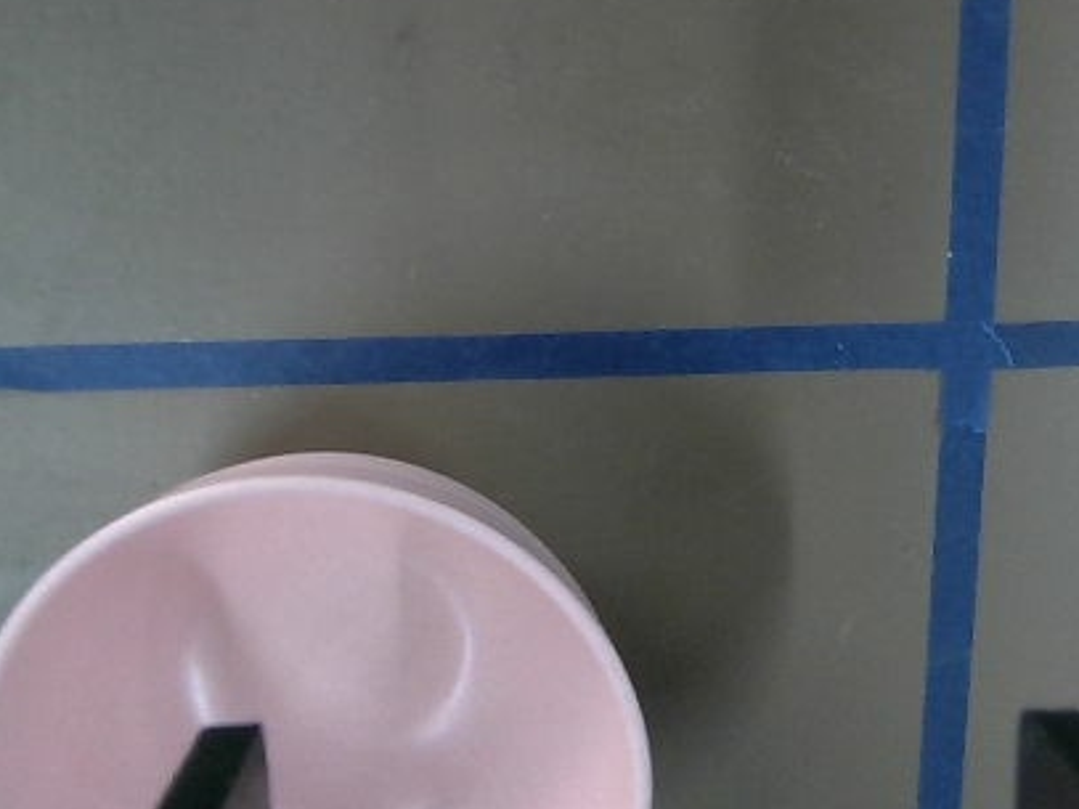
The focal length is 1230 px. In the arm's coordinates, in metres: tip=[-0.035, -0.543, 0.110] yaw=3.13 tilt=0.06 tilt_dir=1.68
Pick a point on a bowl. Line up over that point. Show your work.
Bowl: at (316, 722)
Spot straight below the gripper: (600, 501)
Error right in the picture ≈ -0.063 m
Error up in the picture ≈ -0.049 m
Picture right, in the arm's axes = (cos(yaw), sin(yaw)) = (cos(3.13), sin(3.13)) = (-1.000, 0.012)
Picture up, in the arm's axes = (-sin(yaw), cos(yaw)) = (-0.012, -1.000)
Move = error right × picture right + error up × picture up = -0.063 × (-1.000, 0.012) + (-0.049) × (-0.012, -1.000) = (0.064, 0.048) m
Goal = tip + move = (-0.035, -0.543) + (0.064, 0.048) = (0.029, -0.495) m
Length of the move = √(0.064² + 0.048²) = 0.080 m
Lined up before the move (within 0.02 m)? 0.080 ≥ 0.02, so no
